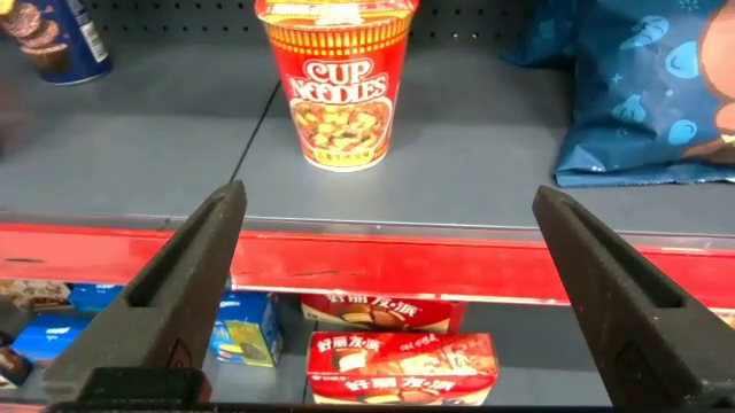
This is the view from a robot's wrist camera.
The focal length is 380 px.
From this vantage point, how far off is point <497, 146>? 28 centimetres.
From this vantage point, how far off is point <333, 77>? 22 centimetres.
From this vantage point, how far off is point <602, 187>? 25 centimetres.
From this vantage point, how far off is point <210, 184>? 26 centimetres.
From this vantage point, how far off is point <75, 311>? 50 centimetres.
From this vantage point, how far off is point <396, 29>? 22 centimetres.
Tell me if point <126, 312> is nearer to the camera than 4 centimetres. No.
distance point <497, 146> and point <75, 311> 56 centimetres.
